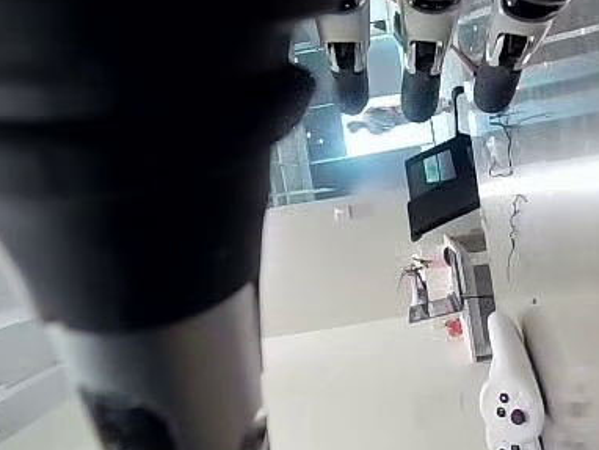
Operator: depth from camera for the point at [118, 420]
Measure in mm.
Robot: Looks like 72 millimeters.
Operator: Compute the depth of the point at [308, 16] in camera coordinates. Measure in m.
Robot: It's about 0.057 meters away.
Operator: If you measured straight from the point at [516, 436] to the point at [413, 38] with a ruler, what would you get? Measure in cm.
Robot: I get 43.7 centimeters.
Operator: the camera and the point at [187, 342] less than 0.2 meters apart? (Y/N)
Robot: Y
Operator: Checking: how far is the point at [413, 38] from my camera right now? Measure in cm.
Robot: The point at [413, 38] sits about 15.5 centimeters away.
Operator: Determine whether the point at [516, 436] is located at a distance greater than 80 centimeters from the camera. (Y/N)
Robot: N
